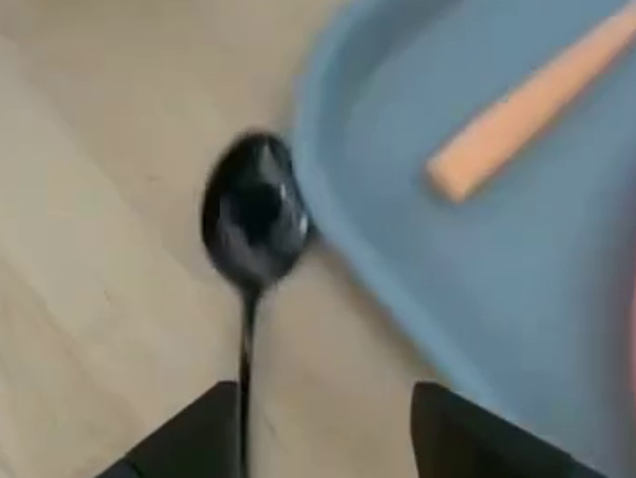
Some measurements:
- Which side of the frame, right or left, holds the thin handle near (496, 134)?
- Right
- As seen from the camera, a string stretched from the thin handle to the gripper would run in which direction, right or left?
- Left
